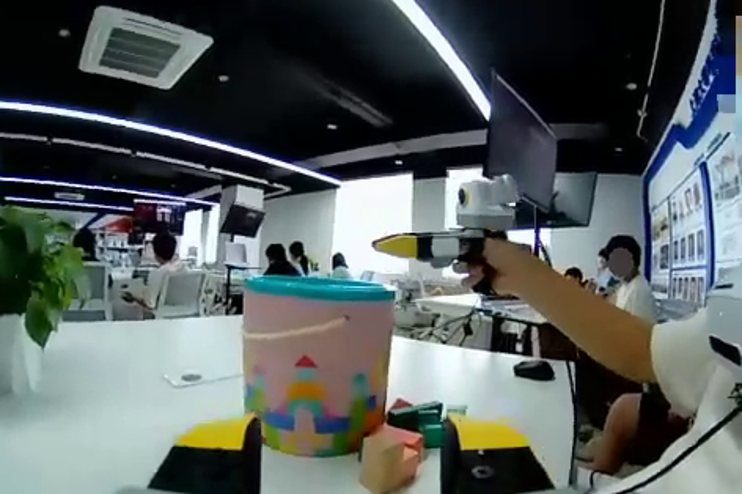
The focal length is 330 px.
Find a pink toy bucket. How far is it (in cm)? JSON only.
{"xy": [318, 373], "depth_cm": 34.5}
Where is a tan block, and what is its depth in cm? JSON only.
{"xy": [387, 461], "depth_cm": 27.6}
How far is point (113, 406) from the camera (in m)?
0.374
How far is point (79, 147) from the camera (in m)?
3.870
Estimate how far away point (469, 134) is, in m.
3.873
